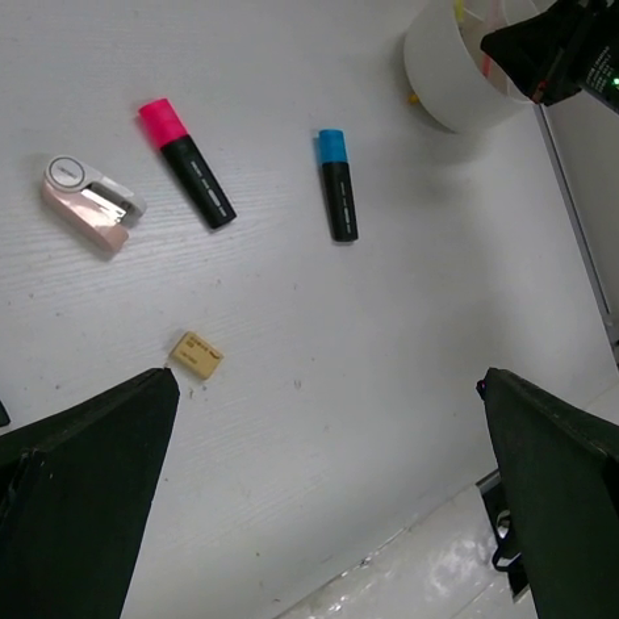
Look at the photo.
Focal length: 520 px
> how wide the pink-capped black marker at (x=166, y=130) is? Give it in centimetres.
2.5 centimetres
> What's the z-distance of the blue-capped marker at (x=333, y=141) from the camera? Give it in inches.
18.8 inches
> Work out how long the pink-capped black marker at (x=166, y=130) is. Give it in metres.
0.105 metres
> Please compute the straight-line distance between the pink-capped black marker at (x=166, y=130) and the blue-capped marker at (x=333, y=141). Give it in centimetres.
15.3 centimetres
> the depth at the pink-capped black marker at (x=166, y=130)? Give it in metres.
0.390 metres
